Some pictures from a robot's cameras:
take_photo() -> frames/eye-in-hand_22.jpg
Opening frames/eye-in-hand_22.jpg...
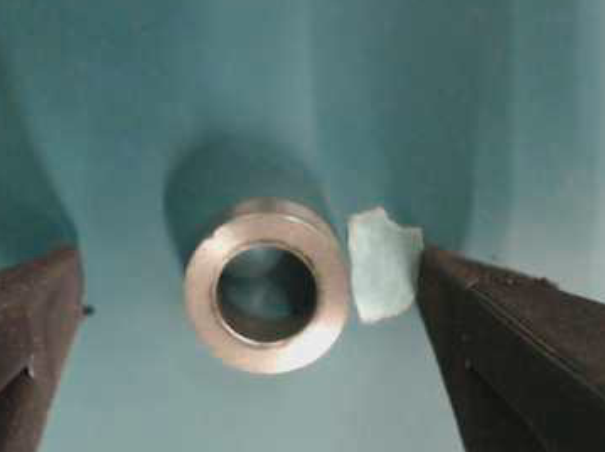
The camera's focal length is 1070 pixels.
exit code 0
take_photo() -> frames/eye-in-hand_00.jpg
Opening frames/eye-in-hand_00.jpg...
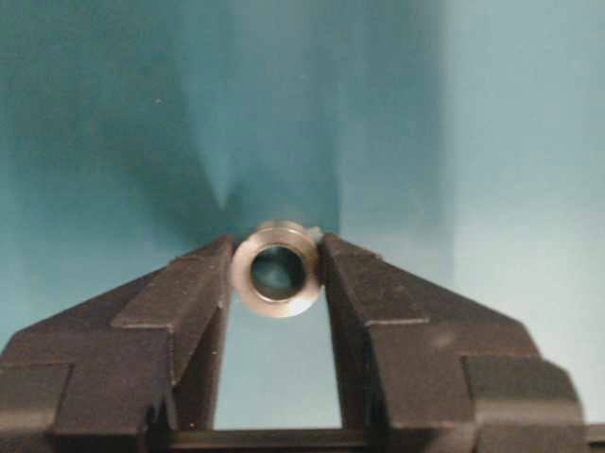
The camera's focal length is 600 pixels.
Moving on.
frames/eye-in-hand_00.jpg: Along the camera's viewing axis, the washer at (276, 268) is 167mm out.
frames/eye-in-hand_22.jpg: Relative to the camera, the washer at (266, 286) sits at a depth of 167mm.
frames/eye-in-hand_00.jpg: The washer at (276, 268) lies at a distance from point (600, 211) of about 89mm.
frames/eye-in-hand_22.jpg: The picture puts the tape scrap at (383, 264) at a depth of 165mm.
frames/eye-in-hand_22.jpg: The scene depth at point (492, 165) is 161mm.
